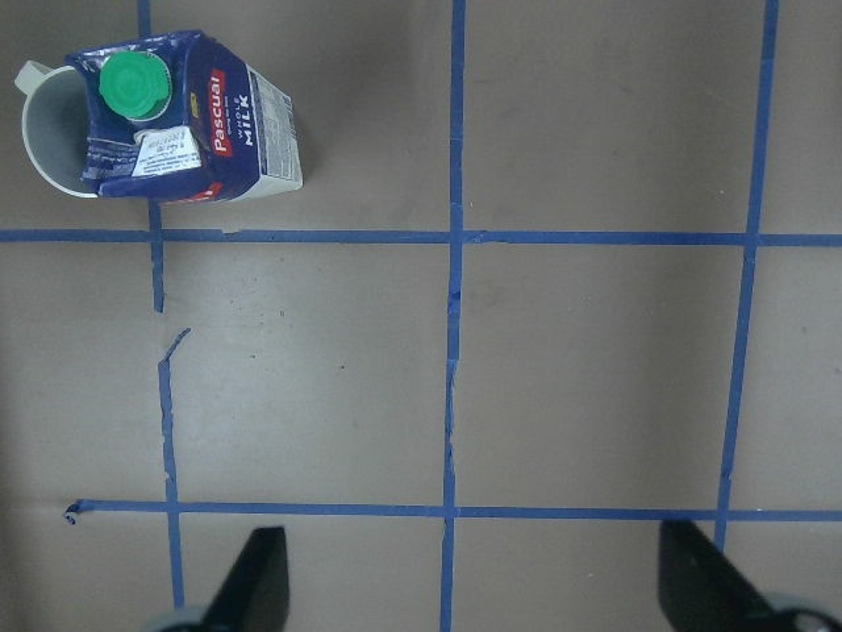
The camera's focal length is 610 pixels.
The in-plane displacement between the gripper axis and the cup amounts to 10 inches left and 7 inches up.
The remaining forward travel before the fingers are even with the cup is 11 inches.
